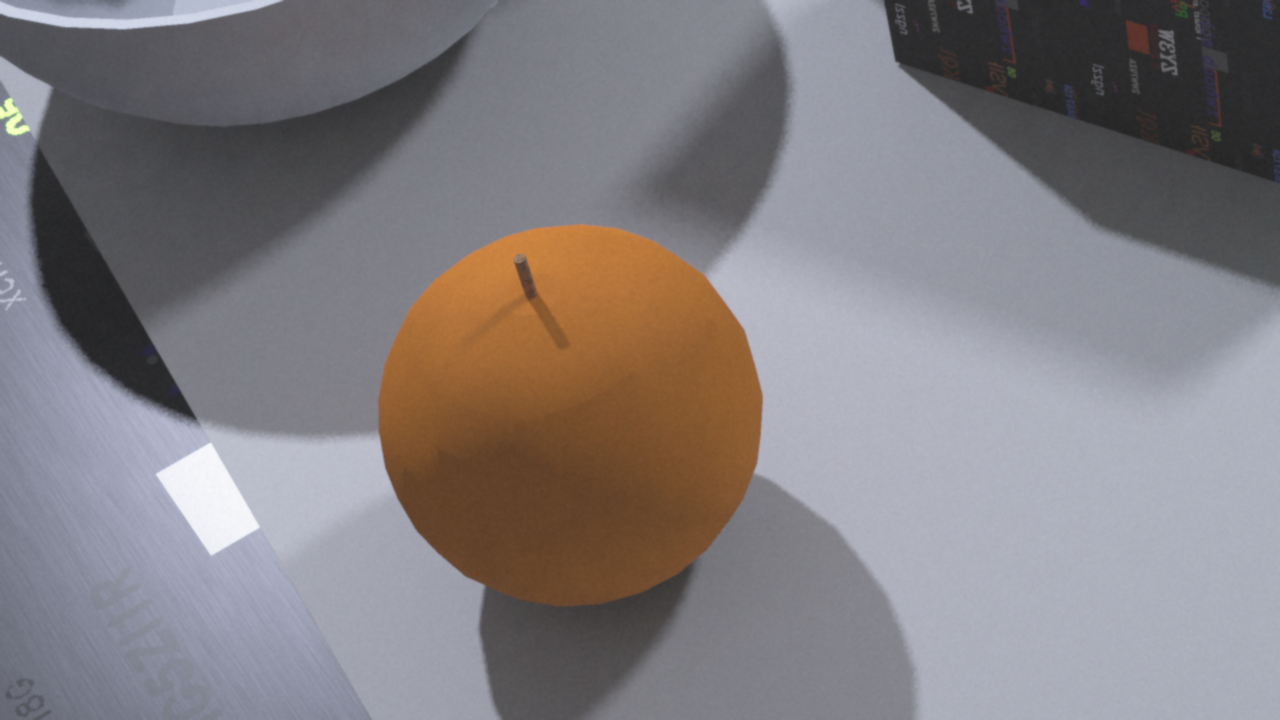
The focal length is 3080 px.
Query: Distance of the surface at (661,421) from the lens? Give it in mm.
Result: 590 mm
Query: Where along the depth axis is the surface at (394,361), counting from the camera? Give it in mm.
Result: 611 mm
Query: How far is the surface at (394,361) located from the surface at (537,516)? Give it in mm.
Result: 46 mm
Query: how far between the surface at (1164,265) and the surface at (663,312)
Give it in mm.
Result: 130 mm
